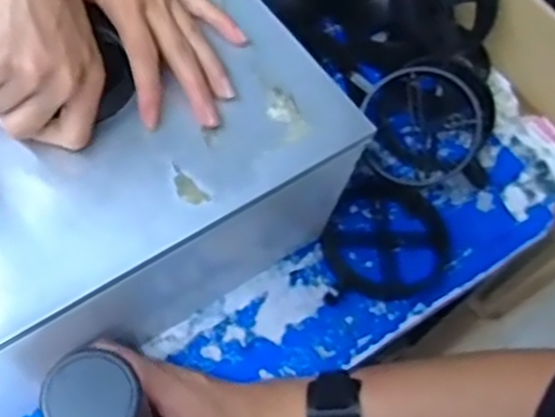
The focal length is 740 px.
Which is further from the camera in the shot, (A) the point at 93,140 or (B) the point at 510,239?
(B) the point at 510,239

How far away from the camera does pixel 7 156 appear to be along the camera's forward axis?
44.4 centimetres

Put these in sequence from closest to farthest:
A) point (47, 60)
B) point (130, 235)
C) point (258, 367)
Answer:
point (47, 60) < point (130, 235) < point (258, 367)

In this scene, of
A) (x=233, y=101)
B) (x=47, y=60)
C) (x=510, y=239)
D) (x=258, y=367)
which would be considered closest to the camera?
(x=47, y=60)

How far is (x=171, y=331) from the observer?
57.4 cm

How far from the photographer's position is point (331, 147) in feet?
1.600

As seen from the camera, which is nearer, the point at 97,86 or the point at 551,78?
the point at 97,86

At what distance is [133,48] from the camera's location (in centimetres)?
46.4

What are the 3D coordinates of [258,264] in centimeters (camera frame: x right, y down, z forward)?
(-1.6, 4.7, 61.7)

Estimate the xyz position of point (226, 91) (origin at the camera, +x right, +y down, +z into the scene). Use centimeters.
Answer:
(-3.4, -7.7, 48.9)

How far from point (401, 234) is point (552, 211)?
144 mm

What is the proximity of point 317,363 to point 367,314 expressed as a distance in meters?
0.060

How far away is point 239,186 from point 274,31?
0.418 ft

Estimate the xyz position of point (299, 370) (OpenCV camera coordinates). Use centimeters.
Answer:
(1.7, 12.6, 58.2)

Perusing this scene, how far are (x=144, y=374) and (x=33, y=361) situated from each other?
7.3cm

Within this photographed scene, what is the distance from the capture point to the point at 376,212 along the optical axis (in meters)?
0.650

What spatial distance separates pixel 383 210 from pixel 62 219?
307mm

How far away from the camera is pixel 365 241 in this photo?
0.641 metres

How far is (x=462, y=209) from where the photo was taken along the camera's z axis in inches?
26.57

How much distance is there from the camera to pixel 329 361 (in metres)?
0.591

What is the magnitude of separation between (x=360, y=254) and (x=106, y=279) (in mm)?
267

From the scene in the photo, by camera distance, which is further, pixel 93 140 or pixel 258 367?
pixel 258 367

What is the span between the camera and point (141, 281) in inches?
23.12
